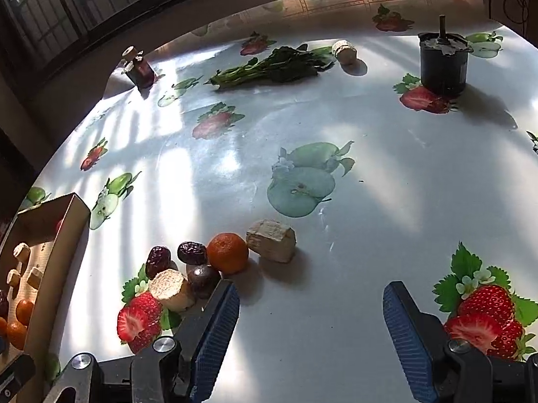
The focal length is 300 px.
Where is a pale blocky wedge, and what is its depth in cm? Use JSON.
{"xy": [276, 240], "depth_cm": 20.8}
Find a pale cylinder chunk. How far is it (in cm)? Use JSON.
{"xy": [171, 288], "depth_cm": 20.3}
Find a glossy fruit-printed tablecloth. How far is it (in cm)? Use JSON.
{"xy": [363, 187], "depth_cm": 25.0}
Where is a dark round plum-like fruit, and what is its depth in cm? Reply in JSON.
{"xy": [203, 276], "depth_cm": 20.7}
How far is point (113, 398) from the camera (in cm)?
5.6
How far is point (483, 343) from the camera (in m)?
0.151
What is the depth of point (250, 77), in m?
0.412
